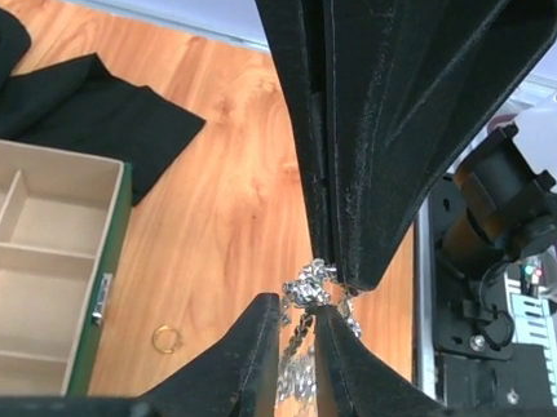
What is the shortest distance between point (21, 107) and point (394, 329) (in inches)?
14.93

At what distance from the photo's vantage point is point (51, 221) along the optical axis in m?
0.458

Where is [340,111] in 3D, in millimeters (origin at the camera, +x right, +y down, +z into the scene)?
(12, -19, 112)

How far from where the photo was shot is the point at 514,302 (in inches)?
19.86

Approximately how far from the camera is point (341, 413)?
0.073 m

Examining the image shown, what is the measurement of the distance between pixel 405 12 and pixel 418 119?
0.027 m

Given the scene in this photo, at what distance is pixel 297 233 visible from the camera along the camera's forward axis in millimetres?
505

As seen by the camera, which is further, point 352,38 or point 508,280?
point 508,280

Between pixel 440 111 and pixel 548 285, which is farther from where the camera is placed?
pixel 548 285

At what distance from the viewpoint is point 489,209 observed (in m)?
0.417

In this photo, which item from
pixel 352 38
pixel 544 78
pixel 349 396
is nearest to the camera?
pixel 349 396

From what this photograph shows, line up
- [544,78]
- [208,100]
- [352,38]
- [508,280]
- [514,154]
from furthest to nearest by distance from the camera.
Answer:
[544,78]
[208,100]
[508,280]
[514,154]
[352,38]

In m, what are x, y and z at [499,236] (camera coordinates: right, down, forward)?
(0.167, 0.021, 0.414)

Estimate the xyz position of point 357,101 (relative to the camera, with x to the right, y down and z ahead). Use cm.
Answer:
(1.5, -2.1, 10.9)

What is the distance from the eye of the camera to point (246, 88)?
23.72 inches

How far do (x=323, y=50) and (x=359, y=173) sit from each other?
0.084ft

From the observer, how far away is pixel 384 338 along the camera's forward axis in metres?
0.459

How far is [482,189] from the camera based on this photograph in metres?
0.419

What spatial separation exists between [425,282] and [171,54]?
0.356m

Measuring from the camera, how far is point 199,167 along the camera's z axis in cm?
52.8

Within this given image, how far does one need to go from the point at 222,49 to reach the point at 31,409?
62.7 cm

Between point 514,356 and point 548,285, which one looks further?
point 548,285

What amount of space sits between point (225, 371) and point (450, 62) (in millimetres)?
78
